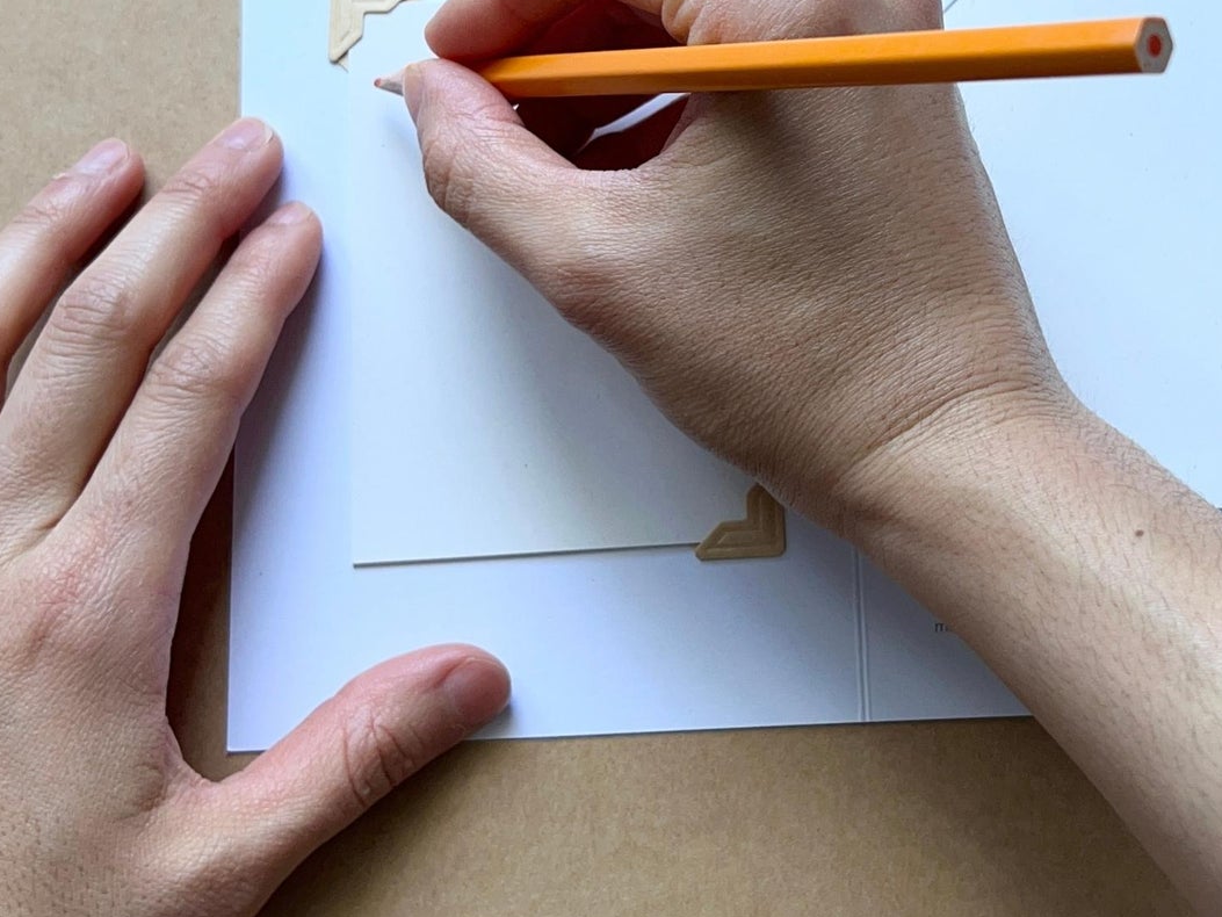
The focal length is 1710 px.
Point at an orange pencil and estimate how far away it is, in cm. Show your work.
Location: (839, 63)
Endpoints: (377, 82), (1169, 42)
Span in the image = sqrt((1169 - 377)^2 + (82 - 42)^2) = 793 px
Actual span: about 16.8 cm
Depth = focal length * actual span / span in the image = 1710 * 16.8 / 793 = 36.2 cm
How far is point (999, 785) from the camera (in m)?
0.459
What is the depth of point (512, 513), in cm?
47.1
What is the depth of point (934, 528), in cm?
40.9
